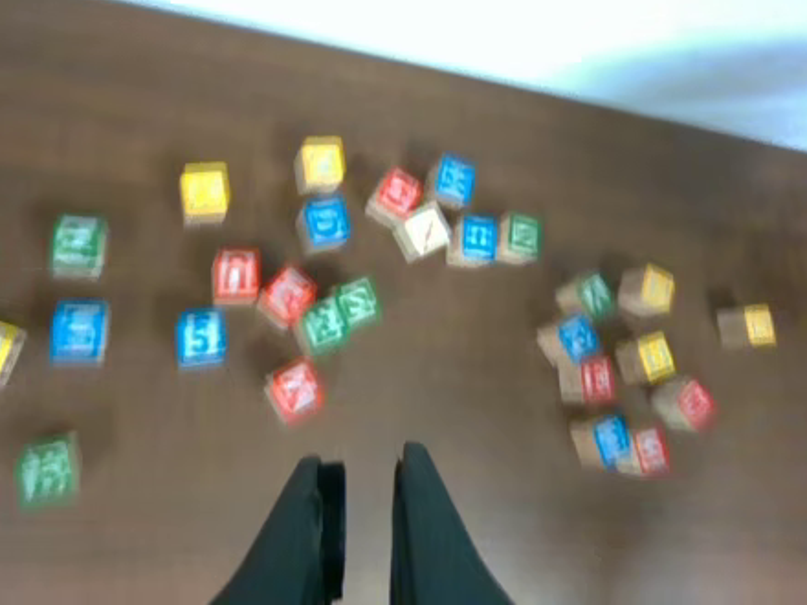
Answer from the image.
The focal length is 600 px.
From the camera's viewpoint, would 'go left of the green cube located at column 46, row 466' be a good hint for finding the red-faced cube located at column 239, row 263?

no

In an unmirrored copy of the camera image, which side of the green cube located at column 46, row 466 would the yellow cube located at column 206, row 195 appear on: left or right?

right

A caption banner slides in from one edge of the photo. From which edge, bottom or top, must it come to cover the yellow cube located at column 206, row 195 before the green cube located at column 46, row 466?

top

